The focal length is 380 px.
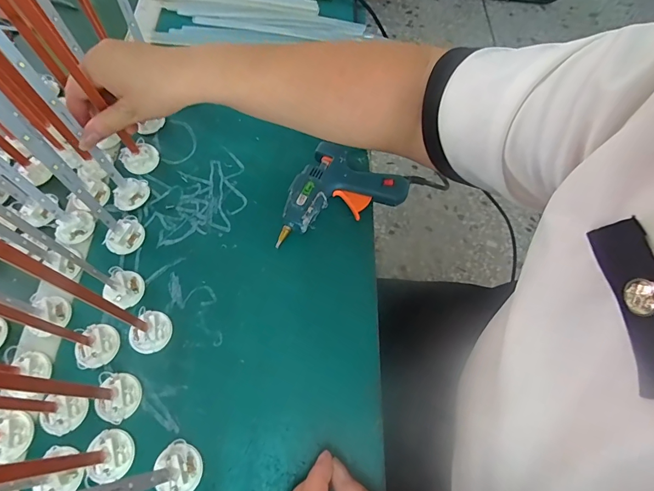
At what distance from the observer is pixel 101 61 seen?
1.040 ft

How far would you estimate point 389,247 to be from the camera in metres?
1.21

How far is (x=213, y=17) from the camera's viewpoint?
20.88 inches

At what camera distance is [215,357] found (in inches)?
13.81

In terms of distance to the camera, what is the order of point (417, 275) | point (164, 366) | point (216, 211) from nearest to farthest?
point (164, 366), point (216, 211), point (417, 275)

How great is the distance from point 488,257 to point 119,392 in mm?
1113

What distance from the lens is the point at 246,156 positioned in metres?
0.44

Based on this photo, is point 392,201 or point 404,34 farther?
point 404,34

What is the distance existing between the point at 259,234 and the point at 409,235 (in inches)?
35.11

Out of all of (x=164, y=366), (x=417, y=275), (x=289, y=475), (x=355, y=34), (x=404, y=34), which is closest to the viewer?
(x=289, y=475)

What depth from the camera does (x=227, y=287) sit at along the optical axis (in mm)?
380

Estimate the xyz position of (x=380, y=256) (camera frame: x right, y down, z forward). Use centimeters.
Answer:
(16.4, 3.5, 118.6)

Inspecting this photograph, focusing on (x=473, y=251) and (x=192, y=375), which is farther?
(x=473, y=251)

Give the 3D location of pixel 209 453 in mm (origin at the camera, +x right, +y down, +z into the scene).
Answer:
(-100, 176, 320)

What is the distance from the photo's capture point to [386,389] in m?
0.66

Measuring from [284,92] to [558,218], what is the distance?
0.23m

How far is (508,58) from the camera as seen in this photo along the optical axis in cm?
27.1

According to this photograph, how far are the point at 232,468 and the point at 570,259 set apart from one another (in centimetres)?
29.6

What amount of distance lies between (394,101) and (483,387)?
0.768 feet

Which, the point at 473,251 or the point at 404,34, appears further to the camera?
the point at 404,34

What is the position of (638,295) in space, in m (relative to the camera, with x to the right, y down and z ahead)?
(0.143, 0.023, 0.179)

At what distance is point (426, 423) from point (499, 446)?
47.6cm

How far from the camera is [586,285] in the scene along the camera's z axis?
0.20 meters
